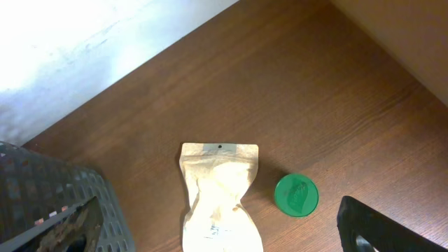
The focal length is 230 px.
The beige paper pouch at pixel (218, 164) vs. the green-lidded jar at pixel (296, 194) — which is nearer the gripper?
The green-lidded jar.

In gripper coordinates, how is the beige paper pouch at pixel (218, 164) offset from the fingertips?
Left by 0.8 cm / down by 17.6 cm / forward by 28.9 cm.

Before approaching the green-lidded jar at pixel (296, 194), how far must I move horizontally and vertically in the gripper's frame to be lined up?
Right by 11.3 cm / down by 17.0 cm.

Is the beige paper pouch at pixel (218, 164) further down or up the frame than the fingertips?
Up.

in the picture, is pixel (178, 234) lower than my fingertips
Yes.

